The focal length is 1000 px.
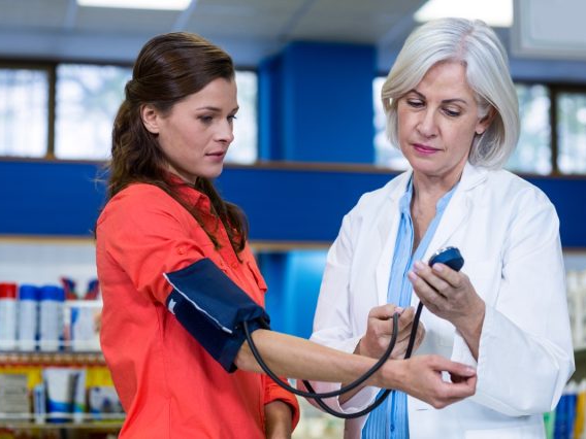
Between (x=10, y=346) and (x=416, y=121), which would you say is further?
(x=10, y=346)

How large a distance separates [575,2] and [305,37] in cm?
496

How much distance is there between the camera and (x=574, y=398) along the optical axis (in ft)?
13.5

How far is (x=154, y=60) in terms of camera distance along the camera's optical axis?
5.71 feet

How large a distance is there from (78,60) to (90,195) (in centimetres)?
483

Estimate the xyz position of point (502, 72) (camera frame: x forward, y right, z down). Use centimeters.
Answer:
(197, 42, -29)

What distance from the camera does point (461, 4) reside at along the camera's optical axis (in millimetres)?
8033

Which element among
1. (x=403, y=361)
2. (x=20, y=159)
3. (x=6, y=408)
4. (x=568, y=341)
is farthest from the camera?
(x=20, y=159)

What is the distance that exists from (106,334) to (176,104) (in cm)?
41

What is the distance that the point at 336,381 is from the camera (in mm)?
1529

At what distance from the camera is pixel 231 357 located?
1.52m

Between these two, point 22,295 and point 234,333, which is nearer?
point 234,333

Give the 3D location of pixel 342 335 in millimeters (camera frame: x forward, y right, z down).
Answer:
(2001, 98, 233)

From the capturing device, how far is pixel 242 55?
9419 mm

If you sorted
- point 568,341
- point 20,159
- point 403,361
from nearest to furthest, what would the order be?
point 403,361 < point 568,341 < point 20,159

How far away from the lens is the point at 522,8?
395 centimetres

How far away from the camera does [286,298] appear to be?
8.56 metres

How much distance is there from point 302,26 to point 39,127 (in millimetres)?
2645

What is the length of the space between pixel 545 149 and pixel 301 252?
314 cm

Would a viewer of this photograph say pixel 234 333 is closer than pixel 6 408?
Yes

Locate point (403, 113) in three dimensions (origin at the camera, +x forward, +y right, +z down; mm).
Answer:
(2010, 223, -213)

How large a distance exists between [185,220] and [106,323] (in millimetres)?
218

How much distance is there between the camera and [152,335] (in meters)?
1.63
